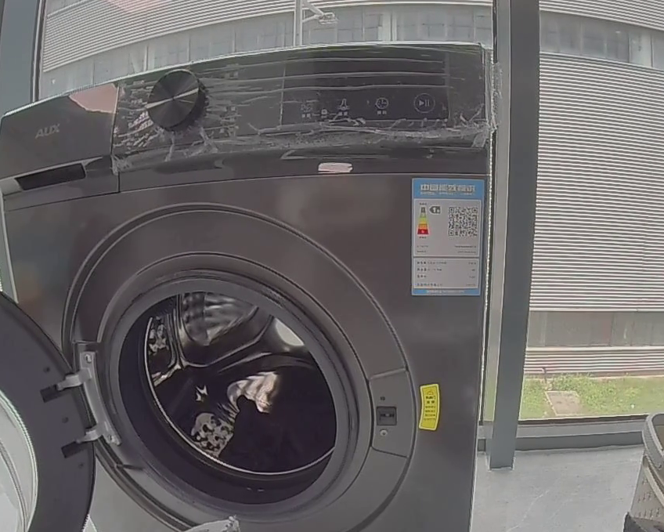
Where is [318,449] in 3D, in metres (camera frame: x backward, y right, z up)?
(-0.559, -0.027, -0.264)

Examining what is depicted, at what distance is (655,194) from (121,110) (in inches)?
45.17

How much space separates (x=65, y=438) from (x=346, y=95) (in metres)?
0.506

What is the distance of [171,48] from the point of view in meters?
1.087

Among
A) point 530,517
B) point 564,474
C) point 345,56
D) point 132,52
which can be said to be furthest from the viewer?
point 132,52

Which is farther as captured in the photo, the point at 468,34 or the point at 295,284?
the point at 468,34

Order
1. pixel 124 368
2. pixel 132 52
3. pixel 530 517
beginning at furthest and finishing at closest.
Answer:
1. pixel 132 52
2. pixel 530 517
3. pixel 124 368

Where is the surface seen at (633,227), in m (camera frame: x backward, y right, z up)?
(-0.885, 0.780, 0.124)

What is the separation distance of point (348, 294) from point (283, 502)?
290 mm

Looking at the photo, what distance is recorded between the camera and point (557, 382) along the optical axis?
3.300ft

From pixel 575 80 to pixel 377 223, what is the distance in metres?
0.842

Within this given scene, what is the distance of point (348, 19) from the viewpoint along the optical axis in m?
0.968

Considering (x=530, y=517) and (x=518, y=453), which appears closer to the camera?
(x=530, y=517)

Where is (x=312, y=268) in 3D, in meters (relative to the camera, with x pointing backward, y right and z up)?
(-0.406, -0.020, -0.002)

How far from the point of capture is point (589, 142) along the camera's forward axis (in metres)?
0.874

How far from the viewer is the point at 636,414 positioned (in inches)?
38.10

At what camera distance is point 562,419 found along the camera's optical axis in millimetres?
1017

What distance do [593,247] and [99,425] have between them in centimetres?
111.1

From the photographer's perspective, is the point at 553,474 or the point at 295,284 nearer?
the point at 295,284

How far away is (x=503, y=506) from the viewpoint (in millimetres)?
793

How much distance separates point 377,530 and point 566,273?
0.821 metres

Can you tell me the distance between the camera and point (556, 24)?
2.736ft

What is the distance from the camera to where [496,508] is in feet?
2.585
